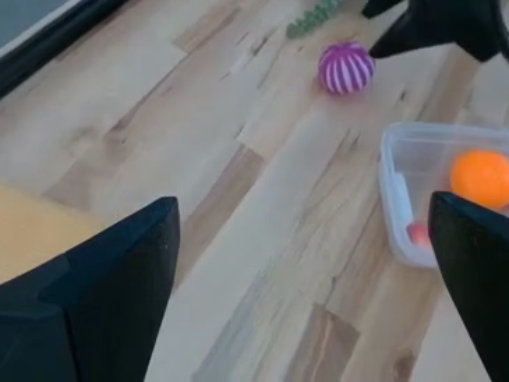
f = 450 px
Considering only the image's vertical axis, the way the toy orange at [484, 177] lies from the ball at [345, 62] is down.
The sideways direction that takes the gripper away from the toy orange at [484, 177] is left.
Measured against the toy orange at [484, 177], the ball falls to the left in the image.
